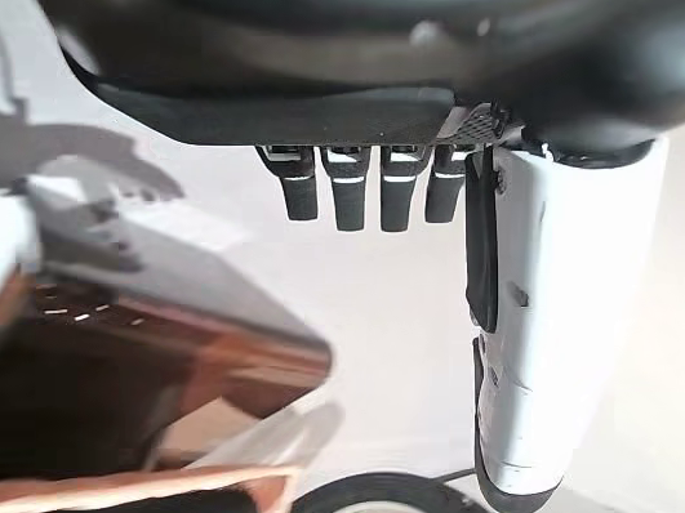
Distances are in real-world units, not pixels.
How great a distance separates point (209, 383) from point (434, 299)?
916mm

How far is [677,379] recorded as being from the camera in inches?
50.60

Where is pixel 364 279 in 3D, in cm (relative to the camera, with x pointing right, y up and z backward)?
(5.5, -5.6, -101.2)

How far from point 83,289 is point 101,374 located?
0.079 meters

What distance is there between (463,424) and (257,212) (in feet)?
3.761

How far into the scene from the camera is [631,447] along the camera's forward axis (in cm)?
139.9

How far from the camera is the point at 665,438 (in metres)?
1.306

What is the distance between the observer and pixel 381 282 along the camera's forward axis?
1055mm

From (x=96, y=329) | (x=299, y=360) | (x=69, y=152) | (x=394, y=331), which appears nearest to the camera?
(x=96, y=329)

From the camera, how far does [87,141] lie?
1.988 feet

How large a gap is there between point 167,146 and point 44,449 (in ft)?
1.448

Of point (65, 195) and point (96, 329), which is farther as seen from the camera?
point (65, 195)

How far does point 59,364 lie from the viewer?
311 millimetres

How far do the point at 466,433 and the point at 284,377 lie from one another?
1.295m

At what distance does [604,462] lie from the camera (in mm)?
1485

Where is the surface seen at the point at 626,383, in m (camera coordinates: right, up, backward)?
(1.036, -0.465, -1.434)

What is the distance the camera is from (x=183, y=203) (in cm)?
70.7

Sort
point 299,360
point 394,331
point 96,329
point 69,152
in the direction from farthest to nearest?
point 394,331
point 69,152
point 299,360
point 96,329

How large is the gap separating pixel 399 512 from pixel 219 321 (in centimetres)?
37.5

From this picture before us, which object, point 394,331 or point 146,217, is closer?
point 146,217

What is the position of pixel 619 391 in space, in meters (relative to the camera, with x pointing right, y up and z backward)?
(1.025, -0.499, -1.453)

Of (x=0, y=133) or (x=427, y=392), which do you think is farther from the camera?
(x=427, y=392)

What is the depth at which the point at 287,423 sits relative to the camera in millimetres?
918
